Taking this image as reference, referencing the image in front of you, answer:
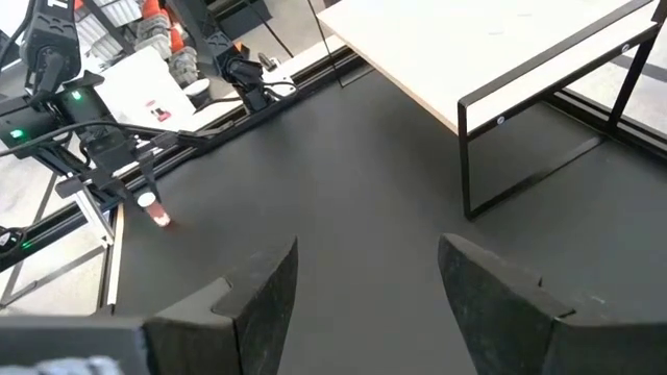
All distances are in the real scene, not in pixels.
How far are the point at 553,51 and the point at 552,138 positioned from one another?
0.641 ft

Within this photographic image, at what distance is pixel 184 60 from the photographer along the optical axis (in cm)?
264.2

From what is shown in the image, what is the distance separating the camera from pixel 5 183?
300.1 cm

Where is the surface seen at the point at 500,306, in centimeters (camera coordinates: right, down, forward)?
(3.6, 2.5, 7.2)

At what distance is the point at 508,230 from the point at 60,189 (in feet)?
1.95

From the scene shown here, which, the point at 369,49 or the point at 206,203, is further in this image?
the point at 206,203

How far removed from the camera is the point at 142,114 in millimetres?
2200

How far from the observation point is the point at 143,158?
530 millimetres

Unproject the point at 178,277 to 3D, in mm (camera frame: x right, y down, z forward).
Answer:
(-234, 132, 500)

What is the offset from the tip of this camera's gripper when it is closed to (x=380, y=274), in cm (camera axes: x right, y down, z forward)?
(4.3, 8.1, 28.4)

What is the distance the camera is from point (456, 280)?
0.300ft

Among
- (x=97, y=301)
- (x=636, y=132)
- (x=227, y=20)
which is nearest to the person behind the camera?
(x=636, y=132)

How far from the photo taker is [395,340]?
1.125 ft

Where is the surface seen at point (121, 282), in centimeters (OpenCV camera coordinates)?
(-34.4, 15.1, 53.7)

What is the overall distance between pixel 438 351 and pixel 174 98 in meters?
2.34

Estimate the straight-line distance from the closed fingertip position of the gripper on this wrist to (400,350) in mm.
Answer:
273

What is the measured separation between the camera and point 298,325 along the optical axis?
0.39 meters

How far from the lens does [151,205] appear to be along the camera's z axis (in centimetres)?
55.5

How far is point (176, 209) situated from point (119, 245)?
0.396 ft

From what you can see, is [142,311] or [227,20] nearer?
[142,311]

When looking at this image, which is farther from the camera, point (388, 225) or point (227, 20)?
point (227, 20)

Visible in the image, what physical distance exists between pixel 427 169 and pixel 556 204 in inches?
6.20

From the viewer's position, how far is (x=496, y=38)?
0.35m

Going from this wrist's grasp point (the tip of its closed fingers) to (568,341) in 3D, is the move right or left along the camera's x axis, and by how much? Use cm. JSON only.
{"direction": "right", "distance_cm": 2.7}

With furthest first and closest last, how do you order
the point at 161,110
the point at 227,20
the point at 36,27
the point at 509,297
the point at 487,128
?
1. the point at 227,20
2. the point at 161,110
3. the point at 36,27
4. the point at 487,128
5. the point at 509,297

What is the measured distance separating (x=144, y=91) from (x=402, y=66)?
219.4cm

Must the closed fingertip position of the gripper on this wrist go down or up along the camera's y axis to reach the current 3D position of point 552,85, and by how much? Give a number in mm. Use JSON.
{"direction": "up", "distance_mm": 109}
